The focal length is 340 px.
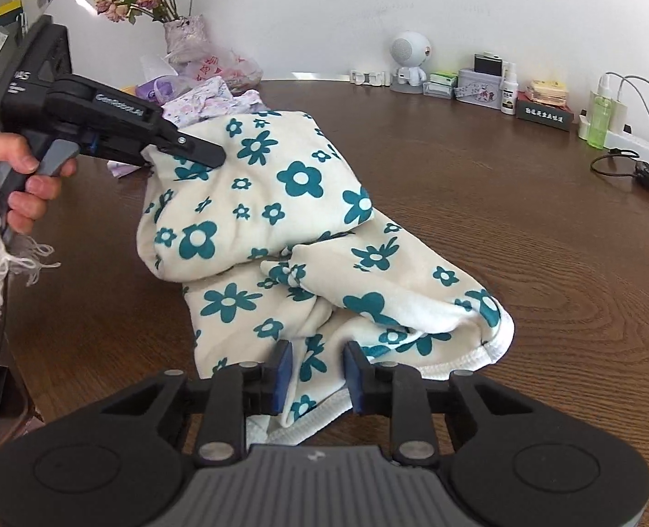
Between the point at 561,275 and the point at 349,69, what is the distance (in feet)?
2.305

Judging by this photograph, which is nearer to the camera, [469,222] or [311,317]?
[311,317]

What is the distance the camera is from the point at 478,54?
523 millimetres

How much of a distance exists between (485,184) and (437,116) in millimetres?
232

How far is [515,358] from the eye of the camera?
0.531ft

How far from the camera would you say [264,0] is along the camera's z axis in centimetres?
69.1

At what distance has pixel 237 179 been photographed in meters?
0.211

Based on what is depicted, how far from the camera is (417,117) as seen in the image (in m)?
0.482

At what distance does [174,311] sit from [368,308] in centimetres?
13.4

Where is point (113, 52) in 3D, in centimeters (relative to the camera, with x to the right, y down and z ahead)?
(-96.2, -97.9, 113.2)

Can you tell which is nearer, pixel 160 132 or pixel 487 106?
pixel 160 132

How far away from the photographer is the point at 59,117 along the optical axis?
14.7 centimetres

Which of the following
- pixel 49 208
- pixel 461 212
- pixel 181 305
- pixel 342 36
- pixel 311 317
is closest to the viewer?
pixel 311 317

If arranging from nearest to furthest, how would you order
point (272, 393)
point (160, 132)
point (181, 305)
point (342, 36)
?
point (272, 393), point (160, 132), point (181, 305), point (342, 36)

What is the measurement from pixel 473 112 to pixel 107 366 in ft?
1.976

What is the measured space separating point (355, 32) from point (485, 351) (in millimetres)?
760

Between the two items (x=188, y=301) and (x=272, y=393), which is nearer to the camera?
(x=272, y=393)

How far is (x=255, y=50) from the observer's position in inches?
31.79

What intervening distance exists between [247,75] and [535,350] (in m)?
0.811

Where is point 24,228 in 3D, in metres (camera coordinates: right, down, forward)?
(-0.214, -0.026, 0.174)

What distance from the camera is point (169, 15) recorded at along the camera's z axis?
737 mm

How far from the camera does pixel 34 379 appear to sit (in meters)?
0.165

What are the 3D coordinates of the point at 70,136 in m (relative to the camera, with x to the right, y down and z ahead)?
(-0.161, -0.082, 0.163)
